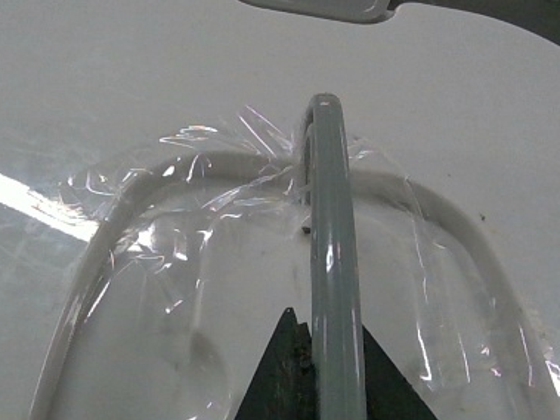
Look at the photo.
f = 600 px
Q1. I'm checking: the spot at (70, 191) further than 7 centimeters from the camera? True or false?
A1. true

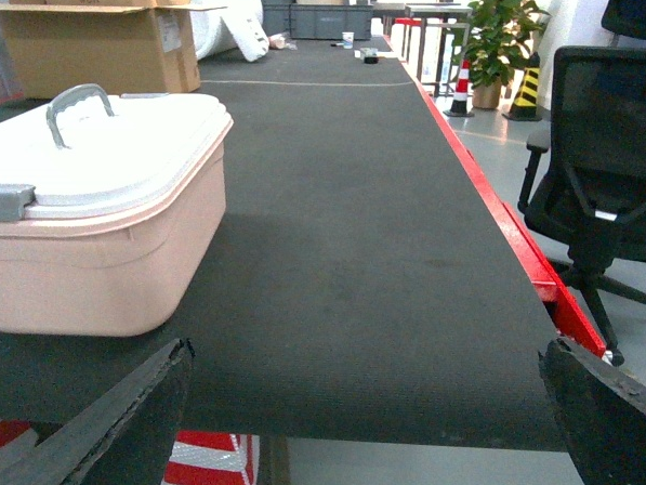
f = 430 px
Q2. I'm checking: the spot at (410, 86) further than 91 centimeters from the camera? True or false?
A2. true

